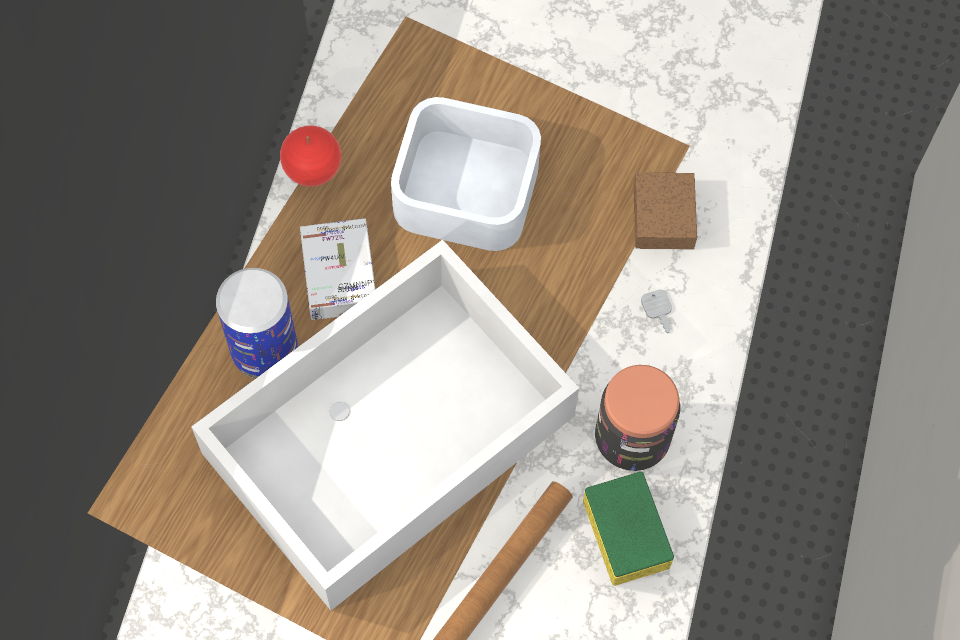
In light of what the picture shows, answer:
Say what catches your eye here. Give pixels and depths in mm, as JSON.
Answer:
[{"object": "bin", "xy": [465, 173], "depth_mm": 1843}, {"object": "box", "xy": [665, 210], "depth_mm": 1800}]

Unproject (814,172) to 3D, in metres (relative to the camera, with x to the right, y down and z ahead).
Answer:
(0.540, -0.238, 2.899)

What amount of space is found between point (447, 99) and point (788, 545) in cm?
111.6

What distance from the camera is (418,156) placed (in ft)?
6.072

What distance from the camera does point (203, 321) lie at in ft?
9.000

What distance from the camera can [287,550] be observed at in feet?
5.394

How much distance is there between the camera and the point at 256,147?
9.238 ft

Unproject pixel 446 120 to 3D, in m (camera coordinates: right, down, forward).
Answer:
(-0.034, -0.204, 1.839)

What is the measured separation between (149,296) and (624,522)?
97.5 centimetres

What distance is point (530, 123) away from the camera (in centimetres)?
180.3

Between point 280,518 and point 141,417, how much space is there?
0.949 metres

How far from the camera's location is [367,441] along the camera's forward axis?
67.96 inches

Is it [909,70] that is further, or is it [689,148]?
[909,70]

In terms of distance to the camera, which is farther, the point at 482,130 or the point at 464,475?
the point at 482,130

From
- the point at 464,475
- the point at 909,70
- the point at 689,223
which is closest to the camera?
the point at 464,475

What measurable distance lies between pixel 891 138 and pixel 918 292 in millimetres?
456

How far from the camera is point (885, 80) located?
2.969 meters

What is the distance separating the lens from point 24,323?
195.5 centimetres
